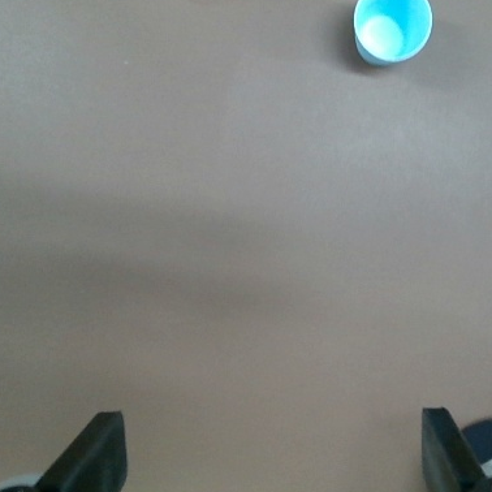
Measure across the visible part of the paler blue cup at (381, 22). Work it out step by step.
Physical size ≈ 8.0 cm
Edges: (354, 22), (431, 22)
Size in the image = 431 - 354 = 77 px
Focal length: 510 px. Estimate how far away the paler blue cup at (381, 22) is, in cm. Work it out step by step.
Depth = focal length × physical size / size in the image = 510 × 8.0 / 77 = 53.0 cm
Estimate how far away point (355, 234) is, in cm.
60.3
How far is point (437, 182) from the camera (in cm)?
59.5
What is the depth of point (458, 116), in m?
0.585
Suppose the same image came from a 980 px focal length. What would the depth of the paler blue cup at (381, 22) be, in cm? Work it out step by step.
Depth = focal length × physical size / size in the image = 980 × 8.0 / 77 = 101.8 cm
